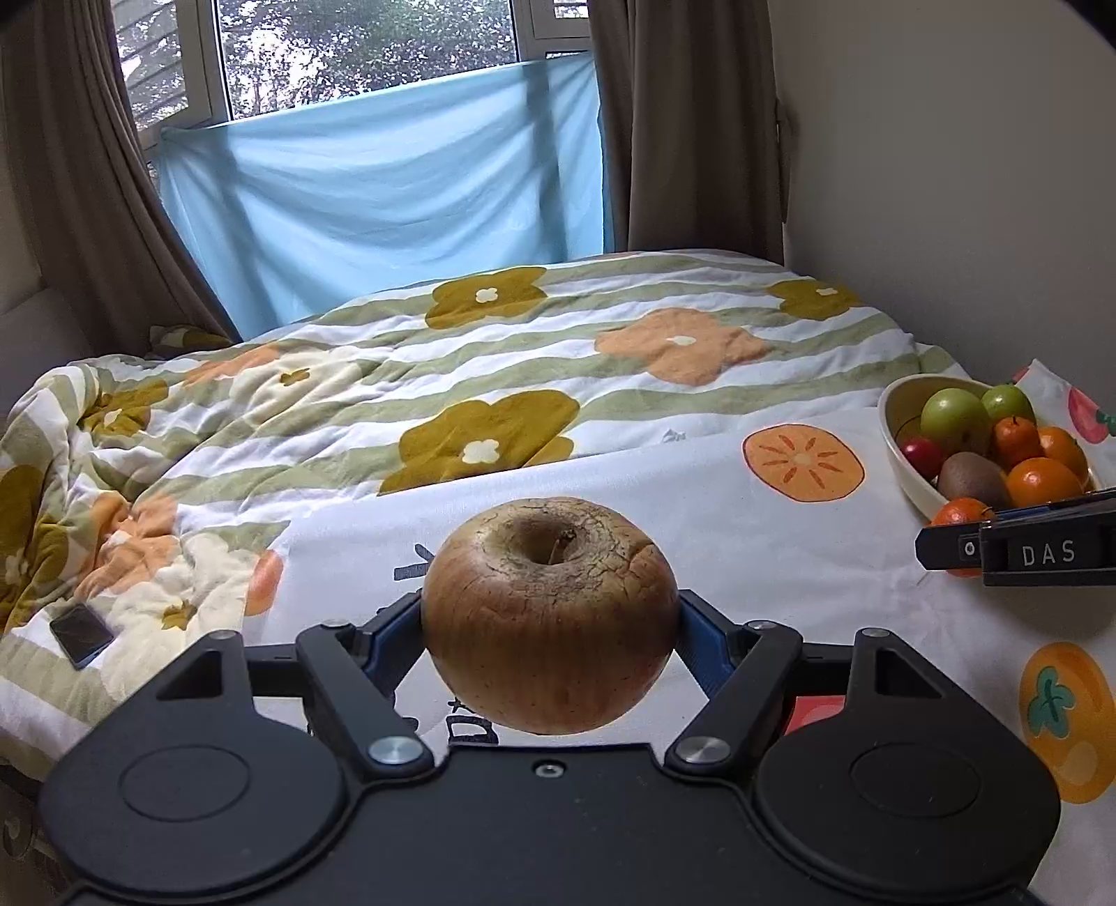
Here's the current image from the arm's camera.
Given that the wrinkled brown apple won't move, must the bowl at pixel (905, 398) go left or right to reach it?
left
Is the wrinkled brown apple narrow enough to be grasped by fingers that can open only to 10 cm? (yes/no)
Yes.
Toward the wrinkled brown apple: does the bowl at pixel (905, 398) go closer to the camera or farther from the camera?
closer
